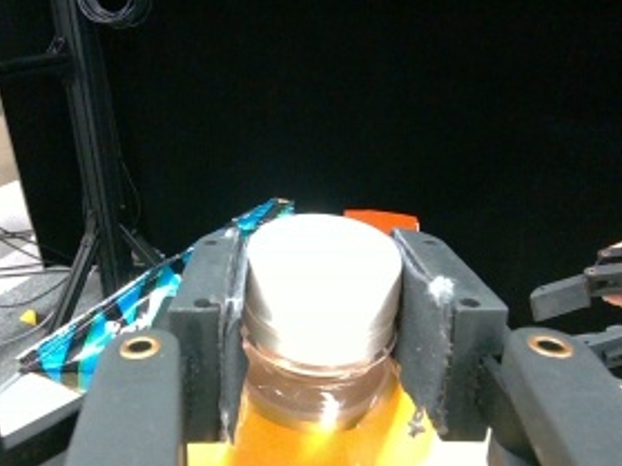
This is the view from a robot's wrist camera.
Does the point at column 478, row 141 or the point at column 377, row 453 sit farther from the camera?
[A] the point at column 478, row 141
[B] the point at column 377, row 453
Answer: [A]
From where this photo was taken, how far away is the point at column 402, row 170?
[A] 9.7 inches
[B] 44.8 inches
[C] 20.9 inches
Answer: [B]
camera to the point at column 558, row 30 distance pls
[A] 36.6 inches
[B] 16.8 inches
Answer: [A]
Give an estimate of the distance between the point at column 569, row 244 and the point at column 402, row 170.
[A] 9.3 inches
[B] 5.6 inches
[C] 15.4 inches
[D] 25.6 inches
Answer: [C]
